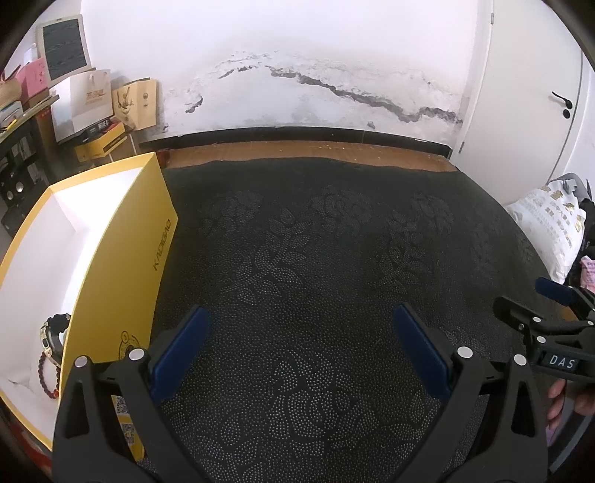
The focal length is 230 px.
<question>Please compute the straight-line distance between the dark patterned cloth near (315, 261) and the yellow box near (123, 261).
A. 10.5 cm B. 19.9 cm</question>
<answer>B</answer>
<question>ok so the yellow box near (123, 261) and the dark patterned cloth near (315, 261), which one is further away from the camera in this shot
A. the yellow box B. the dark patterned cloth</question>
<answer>B</answer>
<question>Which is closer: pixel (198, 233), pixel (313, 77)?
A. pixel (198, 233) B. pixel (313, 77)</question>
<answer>A</answer>
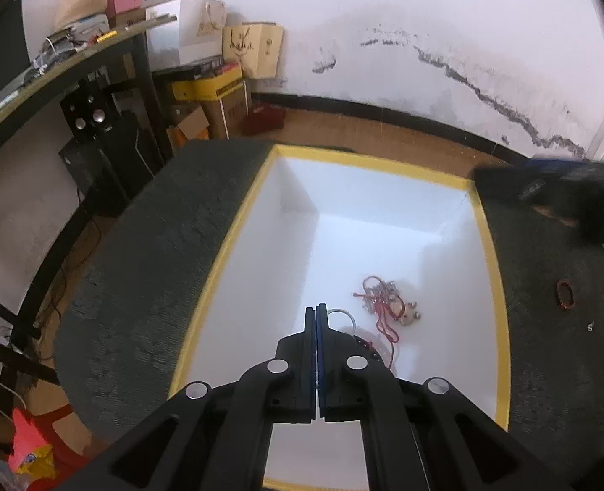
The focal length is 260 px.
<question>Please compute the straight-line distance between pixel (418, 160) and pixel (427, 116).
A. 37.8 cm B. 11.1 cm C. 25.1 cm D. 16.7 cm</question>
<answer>A</answer>
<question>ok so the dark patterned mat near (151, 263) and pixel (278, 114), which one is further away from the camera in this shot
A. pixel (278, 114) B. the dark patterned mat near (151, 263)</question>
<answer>A</answer>
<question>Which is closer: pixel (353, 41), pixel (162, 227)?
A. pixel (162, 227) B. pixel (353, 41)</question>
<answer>A</answer>
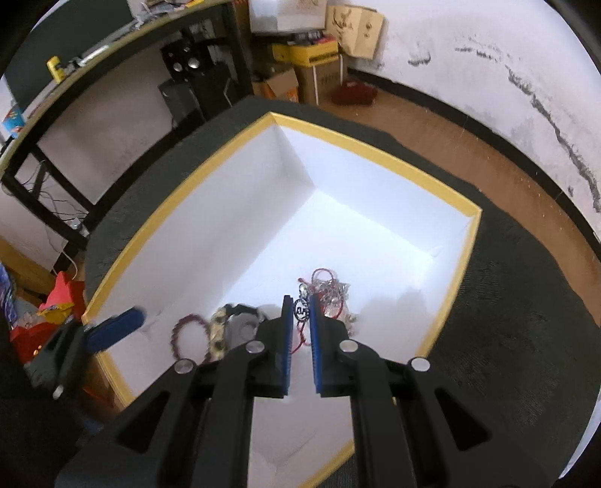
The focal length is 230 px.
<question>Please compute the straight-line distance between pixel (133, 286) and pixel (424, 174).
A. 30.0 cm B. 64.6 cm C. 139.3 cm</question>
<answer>A</answer>
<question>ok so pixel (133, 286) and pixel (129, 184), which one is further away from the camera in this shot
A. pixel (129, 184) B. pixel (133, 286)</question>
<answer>A</answer>
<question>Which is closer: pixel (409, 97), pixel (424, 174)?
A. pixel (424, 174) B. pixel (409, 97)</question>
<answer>A</answer>
